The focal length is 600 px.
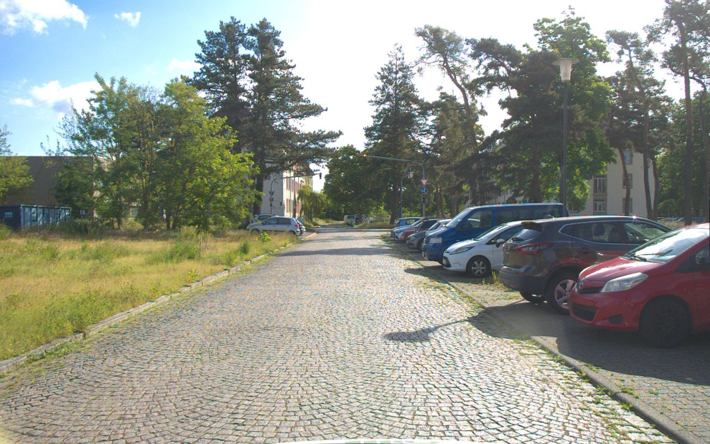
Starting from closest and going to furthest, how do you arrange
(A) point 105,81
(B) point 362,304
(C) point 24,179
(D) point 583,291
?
(D) point 583,291, (B) point 362,304, (A) point 105,81, (C) point 24,179

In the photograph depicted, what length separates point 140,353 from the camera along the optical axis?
6.90m

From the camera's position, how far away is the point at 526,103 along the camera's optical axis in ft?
139

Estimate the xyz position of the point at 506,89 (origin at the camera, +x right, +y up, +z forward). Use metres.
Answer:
(10.06, 8.47, 41.25)

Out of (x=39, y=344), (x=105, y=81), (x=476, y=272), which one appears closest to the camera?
(x=39, y=344)

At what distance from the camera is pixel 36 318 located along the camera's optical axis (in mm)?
8004

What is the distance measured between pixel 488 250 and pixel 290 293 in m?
6.61

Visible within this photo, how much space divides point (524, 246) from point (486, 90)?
112ft

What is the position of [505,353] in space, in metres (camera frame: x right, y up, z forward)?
(1.67, -1.49, 6.91)

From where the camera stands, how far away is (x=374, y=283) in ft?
46.4

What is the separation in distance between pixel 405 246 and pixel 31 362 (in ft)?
84.3

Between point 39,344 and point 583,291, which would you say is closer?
point 39,344

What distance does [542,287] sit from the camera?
1004 cm

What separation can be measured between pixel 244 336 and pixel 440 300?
4657 mm

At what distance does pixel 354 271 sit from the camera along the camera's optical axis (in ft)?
55.4

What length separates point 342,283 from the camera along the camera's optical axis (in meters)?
14.0

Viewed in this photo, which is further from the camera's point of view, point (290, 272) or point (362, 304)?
point (290, 272)

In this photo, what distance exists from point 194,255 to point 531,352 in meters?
13.6

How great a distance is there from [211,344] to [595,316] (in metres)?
4.97

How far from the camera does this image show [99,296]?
9.91 meters

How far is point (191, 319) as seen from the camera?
9.04 m

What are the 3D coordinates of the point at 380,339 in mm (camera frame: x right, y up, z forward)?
(242, -1442, 7438)

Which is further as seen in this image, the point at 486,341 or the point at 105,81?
the point at 105,81
